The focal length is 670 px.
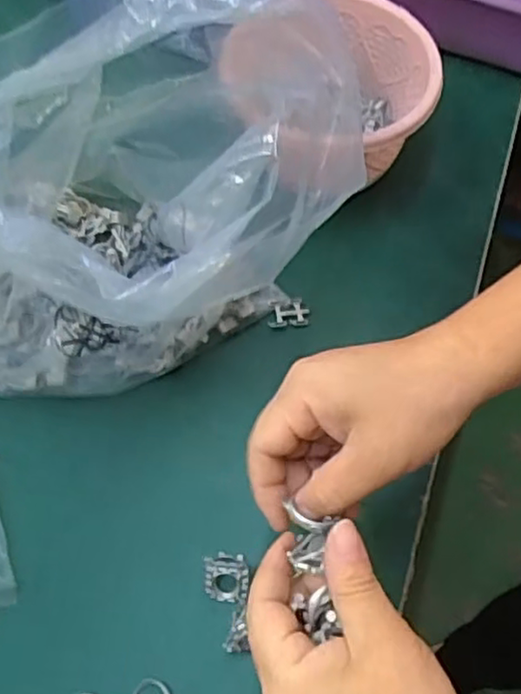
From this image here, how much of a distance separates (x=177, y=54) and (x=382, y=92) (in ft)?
0.592

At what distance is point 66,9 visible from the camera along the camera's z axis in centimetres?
37.4

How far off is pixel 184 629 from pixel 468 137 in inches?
16.97

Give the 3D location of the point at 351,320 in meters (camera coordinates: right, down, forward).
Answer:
(0.067, -0.018, 0.496)

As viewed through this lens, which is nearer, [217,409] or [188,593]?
[188,593]

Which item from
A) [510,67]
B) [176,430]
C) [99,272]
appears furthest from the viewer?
[510,67]

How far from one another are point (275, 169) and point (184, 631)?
0.866 feet

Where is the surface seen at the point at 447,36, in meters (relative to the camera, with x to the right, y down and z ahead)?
(0.155, -0.253, 0.574)

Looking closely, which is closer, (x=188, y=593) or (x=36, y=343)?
(x=188, y=593)

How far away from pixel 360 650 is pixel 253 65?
0.327m

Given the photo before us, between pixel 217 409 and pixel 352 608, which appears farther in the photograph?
pixel 217 409

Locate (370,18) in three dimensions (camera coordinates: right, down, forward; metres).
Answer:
(0.082, -0.240, 0.519)

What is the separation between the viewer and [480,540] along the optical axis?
106.0 cm

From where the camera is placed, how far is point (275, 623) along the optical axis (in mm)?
266

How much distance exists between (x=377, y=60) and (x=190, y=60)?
0.168m

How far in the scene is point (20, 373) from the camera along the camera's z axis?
46.6cm

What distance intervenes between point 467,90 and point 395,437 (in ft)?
1.346

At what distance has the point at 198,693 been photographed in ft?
1.218

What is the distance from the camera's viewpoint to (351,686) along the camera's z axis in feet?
0.787

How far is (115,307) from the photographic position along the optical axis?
356mm

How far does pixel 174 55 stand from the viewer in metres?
0.439

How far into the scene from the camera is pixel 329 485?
0.286 m

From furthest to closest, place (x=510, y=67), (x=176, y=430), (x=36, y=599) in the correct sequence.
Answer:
(x=510, y=67), (x=176, y=430), (x=36, y=599)
